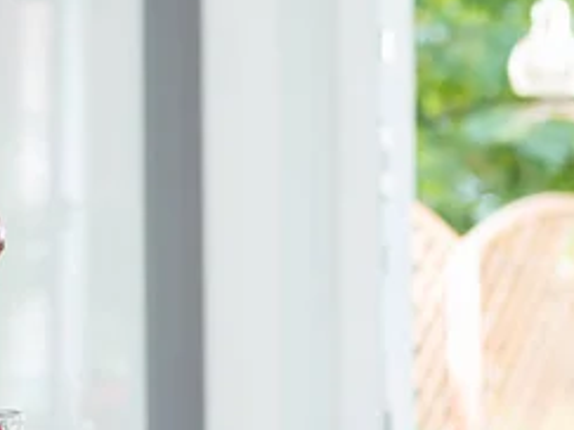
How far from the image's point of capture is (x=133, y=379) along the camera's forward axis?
375cm

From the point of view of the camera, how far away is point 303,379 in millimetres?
3857

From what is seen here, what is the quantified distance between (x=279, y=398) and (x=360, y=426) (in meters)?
0.20

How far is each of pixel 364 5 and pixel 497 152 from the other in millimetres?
7612

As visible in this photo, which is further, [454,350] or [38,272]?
[454,350]

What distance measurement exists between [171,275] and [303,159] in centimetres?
32

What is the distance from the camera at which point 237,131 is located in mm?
3847

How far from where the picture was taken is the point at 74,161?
362 centimetres

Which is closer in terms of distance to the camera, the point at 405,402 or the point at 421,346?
the point at 405,402

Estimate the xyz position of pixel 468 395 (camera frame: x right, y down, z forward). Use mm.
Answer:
(655, 652, 7761)

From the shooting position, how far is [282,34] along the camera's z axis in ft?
12.6

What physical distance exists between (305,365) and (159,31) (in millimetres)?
652

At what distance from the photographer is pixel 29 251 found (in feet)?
11.5

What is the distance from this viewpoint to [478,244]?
8.10m

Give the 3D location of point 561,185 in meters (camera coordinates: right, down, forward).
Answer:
(1.44, -0.15, 11.43)

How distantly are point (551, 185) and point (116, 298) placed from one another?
7897 mm

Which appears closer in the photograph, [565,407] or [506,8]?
[565,407]

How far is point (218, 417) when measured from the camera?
152 inches

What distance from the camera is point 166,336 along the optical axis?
3.80 meters

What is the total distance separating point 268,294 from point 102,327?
1.05ft

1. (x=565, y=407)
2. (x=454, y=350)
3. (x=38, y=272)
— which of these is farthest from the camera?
(x=565, y=407)

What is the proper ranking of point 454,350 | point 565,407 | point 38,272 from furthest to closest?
point 565,407 → point 454,350 → point 38,272

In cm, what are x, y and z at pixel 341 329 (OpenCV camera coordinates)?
(10, 21, 394)
